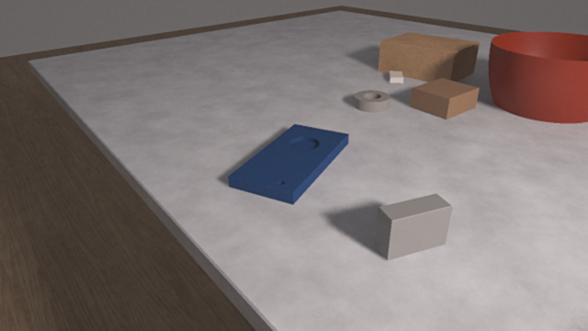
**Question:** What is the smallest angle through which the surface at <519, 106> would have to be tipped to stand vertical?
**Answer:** 20°.

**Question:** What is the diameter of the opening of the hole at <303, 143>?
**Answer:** 0.045 m.

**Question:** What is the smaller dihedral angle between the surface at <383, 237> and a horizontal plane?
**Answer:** 90°.

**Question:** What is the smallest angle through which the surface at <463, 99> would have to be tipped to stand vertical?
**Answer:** 1°.

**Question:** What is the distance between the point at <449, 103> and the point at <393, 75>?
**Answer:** 0.219 m.

